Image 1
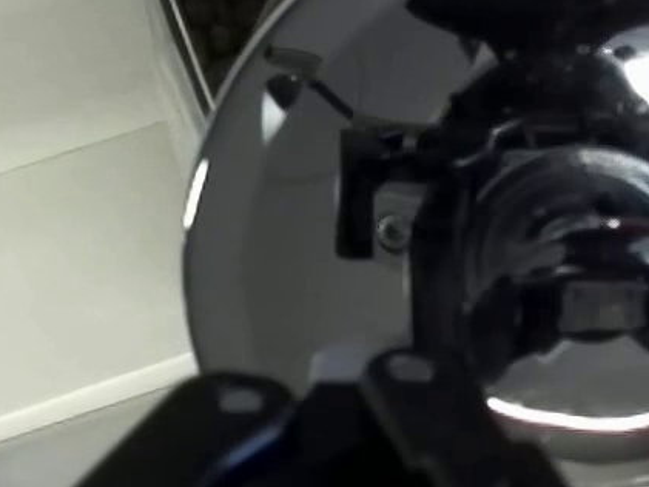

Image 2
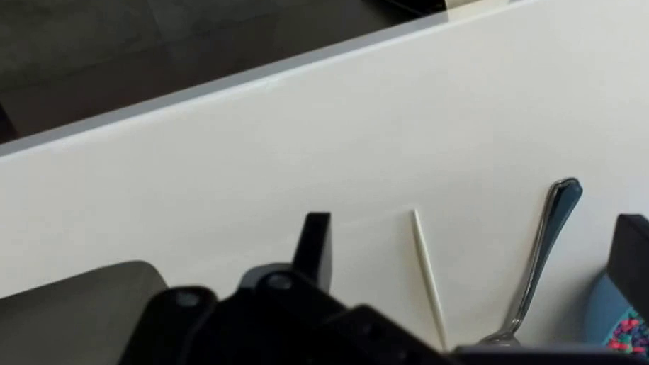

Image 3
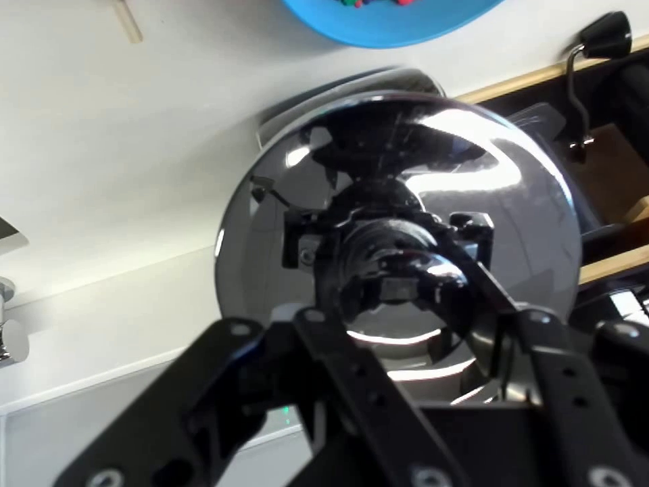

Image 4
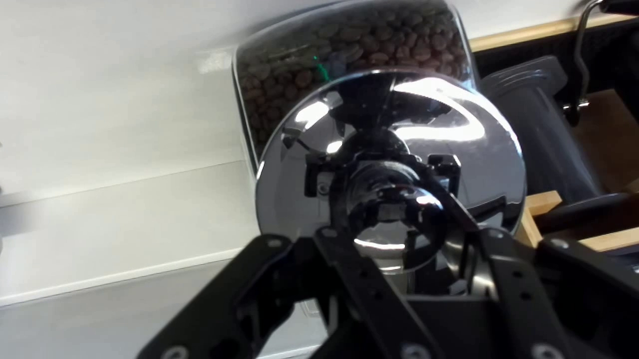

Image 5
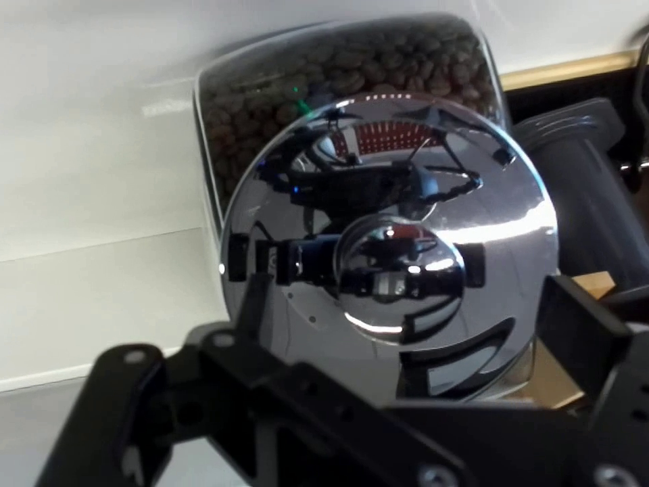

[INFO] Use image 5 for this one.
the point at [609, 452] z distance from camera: 74 millimetres
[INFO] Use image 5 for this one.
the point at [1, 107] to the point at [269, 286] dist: 220 millimetres
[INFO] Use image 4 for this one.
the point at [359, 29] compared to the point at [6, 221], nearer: The point at [359, 29]
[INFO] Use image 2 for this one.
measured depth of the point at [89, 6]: 1131 millimetres
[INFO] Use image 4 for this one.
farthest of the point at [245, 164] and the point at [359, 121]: The point at [245, 164]
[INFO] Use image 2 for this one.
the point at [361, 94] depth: 301 millimetres
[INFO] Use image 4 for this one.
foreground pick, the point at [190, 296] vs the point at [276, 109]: The point at [276, 109]
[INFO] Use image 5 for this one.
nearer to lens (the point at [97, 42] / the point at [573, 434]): The point at [573, 434]
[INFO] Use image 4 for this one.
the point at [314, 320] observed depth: 339 millimetres
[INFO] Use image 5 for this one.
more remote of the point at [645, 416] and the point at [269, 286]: The point at [269, 286]
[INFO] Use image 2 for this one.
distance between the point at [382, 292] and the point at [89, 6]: 1033 millimetres
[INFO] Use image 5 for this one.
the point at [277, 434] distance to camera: 95 millimetres
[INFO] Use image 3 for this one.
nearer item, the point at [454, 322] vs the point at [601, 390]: The point at [601, 390]
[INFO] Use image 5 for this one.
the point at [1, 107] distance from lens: 270 millimetres
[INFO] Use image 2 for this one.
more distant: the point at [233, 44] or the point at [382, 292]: The point at [233, 44]
